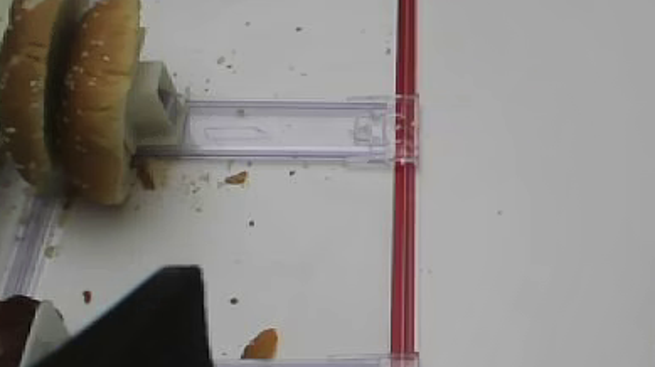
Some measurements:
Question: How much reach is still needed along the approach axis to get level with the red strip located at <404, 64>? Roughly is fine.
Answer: The red strip located at <404, 64> is 29 centimetres ahead.

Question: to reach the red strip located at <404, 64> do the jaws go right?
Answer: no

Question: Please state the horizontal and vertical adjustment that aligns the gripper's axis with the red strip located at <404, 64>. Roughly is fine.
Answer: In the tool frame, pointing the fingers straight at the red strip located at <404, 64> calls for a shift of 1 centimetre to the left and 6 centimetres down.

